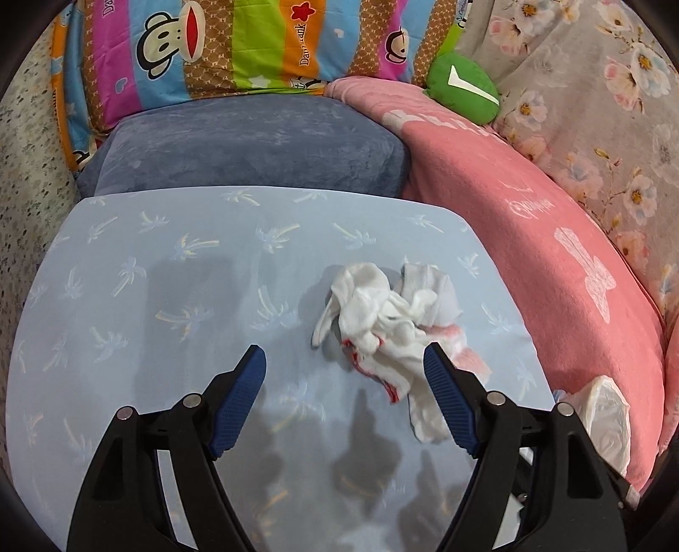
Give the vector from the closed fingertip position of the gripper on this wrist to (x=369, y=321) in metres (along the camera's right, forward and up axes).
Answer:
(0.015, 0.029, 0.008)

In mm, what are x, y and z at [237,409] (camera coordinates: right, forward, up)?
(-39, 80, -47)

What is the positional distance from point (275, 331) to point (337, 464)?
11.8 centimetres

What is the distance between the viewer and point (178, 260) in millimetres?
226

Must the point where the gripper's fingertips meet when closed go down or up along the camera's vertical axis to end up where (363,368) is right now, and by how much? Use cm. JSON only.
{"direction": "down", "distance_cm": 3.8}

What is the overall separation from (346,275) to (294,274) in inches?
2.34

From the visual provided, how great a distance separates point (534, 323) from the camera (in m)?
0.395

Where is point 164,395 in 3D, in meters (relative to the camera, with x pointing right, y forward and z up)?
(-0.141, 0.152, -0.090)

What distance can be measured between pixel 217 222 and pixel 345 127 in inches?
17.44

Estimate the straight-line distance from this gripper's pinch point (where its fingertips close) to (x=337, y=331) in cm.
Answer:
9.4

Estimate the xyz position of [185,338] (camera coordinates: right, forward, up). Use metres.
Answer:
(-0.133, 0.184, -0.050)

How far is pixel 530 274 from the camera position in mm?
391

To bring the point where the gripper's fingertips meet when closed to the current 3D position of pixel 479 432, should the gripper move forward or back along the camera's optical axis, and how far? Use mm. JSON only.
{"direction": "back", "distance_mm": 68}

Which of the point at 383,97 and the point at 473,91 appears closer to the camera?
the point at 383,97

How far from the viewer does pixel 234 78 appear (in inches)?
20.41

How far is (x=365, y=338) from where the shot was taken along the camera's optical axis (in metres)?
0.167

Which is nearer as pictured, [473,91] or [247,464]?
[247,464]

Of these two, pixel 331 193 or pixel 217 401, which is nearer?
pixel 217 401

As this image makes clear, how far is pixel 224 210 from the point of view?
0.281 metres

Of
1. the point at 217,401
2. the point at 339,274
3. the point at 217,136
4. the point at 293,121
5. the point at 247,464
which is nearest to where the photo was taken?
the point at 217,401

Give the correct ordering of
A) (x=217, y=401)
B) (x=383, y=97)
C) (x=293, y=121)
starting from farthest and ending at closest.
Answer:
(x=383, y=97) > (x=293, y=121) > (x=217, y=401)

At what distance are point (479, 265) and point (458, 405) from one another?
0.303 meters

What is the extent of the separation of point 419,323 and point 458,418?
112mm

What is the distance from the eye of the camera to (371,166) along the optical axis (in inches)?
22.37

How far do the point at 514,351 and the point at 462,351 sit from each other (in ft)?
0.298

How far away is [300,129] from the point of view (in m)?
0.503

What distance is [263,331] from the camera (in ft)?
0.679
